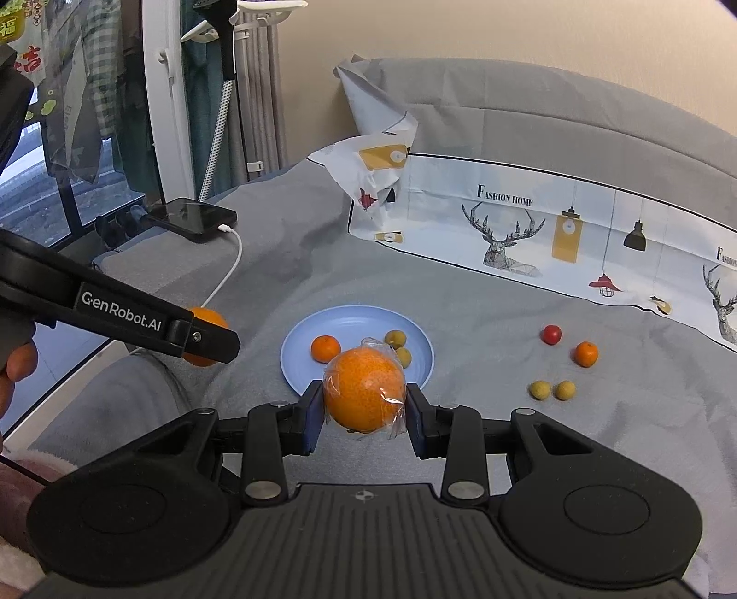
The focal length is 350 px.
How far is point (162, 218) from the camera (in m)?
0.43
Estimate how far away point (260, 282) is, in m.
0.48
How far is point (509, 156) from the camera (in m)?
0.63
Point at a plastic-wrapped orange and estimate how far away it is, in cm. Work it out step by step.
Pixel: (364, 390)
Endpoints: (360, 346), (370, 433)
Size in pixels = sqrt((370 - 360)^2 + (433 - 346)^2) = 88 px
Actual size: about 3.3 cm
Depth = focal length * actual size / size in pixels = 350 * 3.3 / 88 = 13.1 cm
